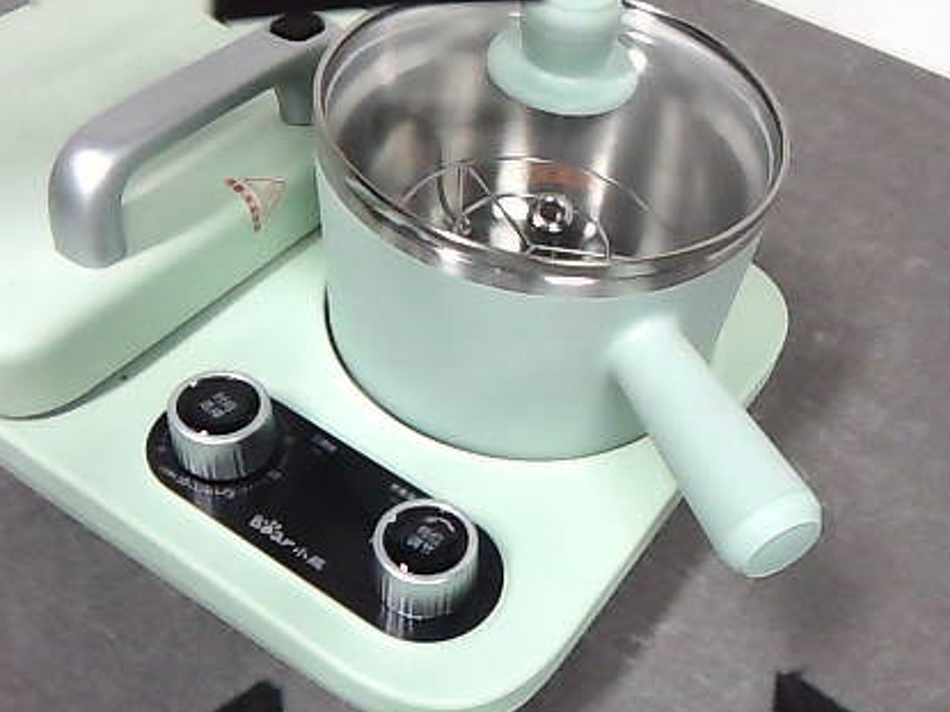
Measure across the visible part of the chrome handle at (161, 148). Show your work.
True span: about 12.9 cm
Edge pixels: (51, 229), (326, 27)
Apparent span = sqrt((326 - 51)^2 + (229 - 27)^2) = 341 px
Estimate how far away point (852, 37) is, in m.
0.694
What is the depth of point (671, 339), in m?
0.323
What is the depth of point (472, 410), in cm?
35.0
